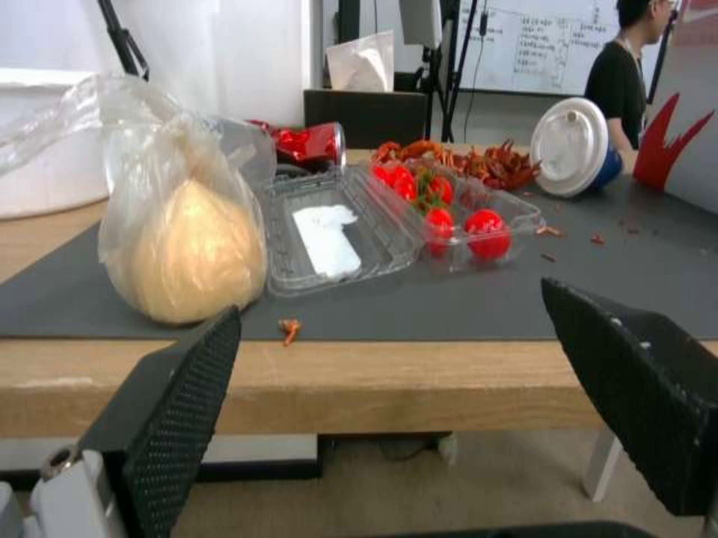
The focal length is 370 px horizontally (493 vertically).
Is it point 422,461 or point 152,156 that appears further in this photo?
point 422,461

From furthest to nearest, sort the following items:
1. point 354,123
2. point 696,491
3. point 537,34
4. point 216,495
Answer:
point 537,34
point 216,495
point 354,123
point 696,491

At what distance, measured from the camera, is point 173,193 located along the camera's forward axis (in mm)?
200

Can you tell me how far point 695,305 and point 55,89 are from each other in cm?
51.8

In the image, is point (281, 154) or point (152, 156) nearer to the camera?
point (152, 156)

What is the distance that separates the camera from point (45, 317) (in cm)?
21.5

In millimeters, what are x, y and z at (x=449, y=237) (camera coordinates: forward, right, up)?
(249, 63, 18)

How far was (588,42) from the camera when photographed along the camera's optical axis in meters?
2.495

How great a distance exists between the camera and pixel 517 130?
2.808 metres

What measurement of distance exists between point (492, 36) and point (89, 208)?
2.657 metres

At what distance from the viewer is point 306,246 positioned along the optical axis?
0.289m

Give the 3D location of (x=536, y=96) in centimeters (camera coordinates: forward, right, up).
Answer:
(261.0, 129.7, 95.9)

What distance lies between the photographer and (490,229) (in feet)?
0.849

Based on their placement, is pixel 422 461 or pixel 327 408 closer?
pixel 327 408

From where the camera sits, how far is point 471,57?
2.485 metres

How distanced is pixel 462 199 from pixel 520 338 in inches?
7.00

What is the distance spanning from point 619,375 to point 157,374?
0.106 m

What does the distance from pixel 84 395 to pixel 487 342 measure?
0.680 feet

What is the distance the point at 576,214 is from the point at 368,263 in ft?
0.903

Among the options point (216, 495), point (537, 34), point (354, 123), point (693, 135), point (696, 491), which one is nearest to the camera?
point (696, 491)

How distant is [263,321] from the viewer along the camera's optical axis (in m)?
0.213

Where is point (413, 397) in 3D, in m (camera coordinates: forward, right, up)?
(0.176, 0.027, -0.046)

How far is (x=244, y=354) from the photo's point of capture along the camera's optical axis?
192 millimetres
